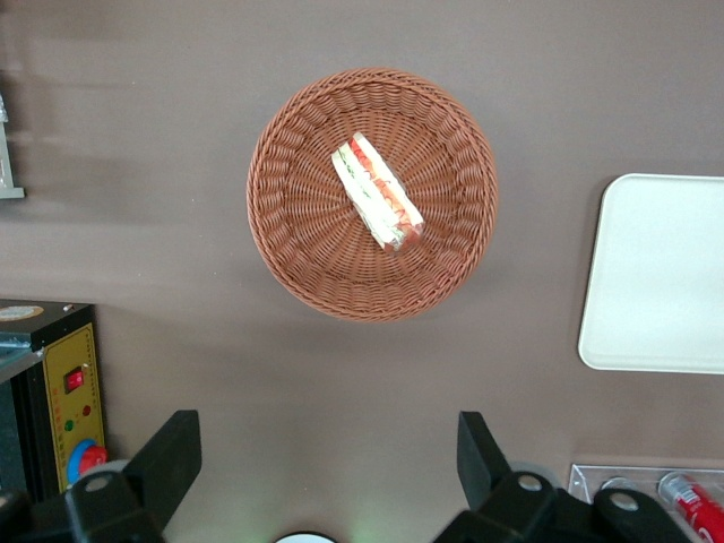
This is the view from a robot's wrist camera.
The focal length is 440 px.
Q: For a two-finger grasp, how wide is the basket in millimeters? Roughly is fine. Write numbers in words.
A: two hundred ninety-two millimetres
